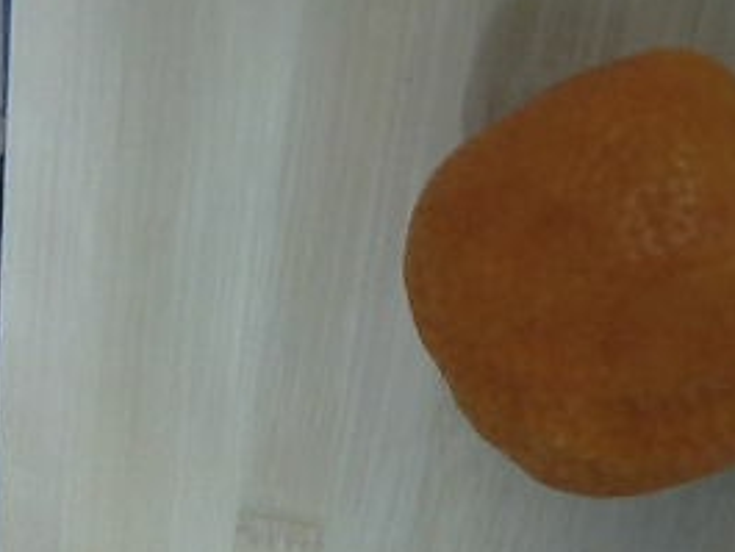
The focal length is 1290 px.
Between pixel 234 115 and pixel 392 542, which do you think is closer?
pixel 234 115

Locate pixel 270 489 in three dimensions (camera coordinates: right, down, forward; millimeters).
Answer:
(-21, 47, 292)

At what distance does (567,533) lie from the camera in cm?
28.9

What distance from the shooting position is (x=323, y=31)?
24.7 centimetres

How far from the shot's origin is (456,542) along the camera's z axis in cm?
29.3

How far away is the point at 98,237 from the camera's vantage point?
0.272 m

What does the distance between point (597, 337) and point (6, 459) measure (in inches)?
6.20

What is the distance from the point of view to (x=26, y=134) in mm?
264

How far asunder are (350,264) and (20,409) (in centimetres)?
8.0

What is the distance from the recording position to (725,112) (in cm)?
19.8

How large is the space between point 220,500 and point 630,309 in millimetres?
135

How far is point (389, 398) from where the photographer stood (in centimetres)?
27.9

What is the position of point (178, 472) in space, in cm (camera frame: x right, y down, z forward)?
(-4.0, 4.3, 29.4)

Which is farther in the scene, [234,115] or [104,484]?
[104,484]

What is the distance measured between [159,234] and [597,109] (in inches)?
4.19

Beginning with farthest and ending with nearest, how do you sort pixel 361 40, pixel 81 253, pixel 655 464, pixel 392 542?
1. pixel 392 542
2. pixel 81 253
3. pixel 361 40
4. pixel 655 464

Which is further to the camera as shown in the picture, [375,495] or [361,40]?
[375,495]

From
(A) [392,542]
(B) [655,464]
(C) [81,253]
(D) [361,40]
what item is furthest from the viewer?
(A) [392,542]

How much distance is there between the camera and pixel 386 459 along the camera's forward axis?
0.937 feet

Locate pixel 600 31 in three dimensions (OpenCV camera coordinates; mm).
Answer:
(44, -47, 240)

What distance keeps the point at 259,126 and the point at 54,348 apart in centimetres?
6.8

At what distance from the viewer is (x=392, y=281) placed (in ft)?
0.878
